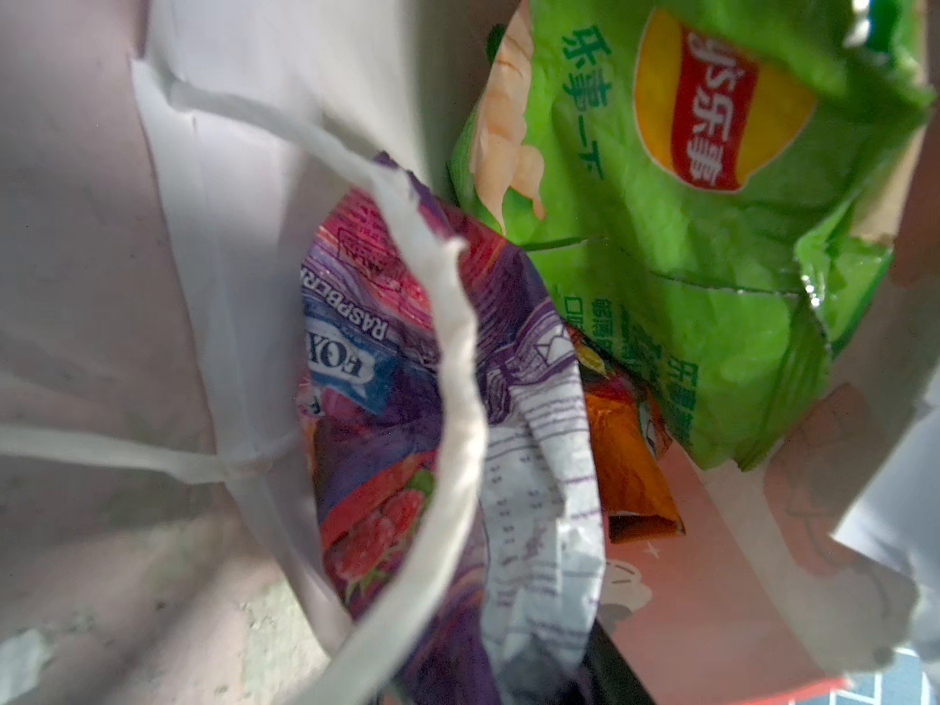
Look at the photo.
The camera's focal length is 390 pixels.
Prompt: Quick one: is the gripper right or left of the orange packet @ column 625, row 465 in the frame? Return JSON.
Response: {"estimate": "left"}

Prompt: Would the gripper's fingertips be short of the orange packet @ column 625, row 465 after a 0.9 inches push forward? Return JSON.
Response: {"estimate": true}

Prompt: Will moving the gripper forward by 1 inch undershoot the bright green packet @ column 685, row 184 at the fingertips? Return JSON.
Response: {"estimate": true}

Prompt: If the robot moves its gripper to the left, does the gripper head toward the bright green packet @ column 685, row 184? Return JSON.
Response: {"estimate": false}

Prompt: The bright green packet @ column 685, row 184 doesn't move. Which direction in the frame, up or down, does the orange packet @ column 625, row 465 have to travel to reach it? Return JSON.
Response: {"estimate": "up"}

